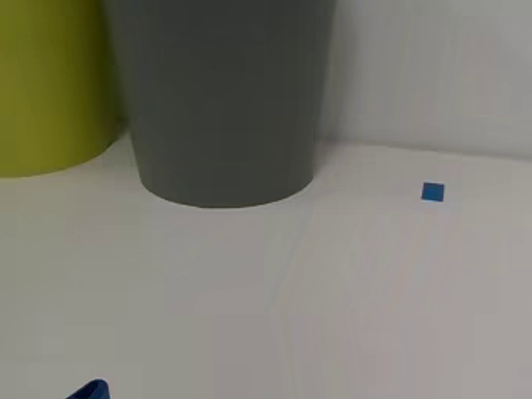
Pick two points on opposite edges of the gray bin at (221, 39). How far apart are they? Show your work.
Actual size ~ 16.3 cm
Opposite edges: (114, 44), (326, 57)
Size in pixels = sqrt((326 - 114)**2 + (57 - 44)**2) = 212 px
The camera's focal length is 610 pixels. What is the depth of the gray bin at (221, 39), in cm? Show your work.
Distance from the camera = focal length * actual size / size in pixels = 610 * 16.3 / 212 = 46.9 cm
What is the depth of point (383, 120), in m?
0.63
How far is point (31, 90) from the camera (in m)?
0.50
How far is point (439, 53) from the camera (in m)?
0.59
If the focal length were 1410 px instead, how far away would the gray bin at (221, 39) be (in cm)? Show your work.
Distance from the camera = focal length * actual size / size in pixels = 1410 * 16.3 / 212 = 108.4 cm
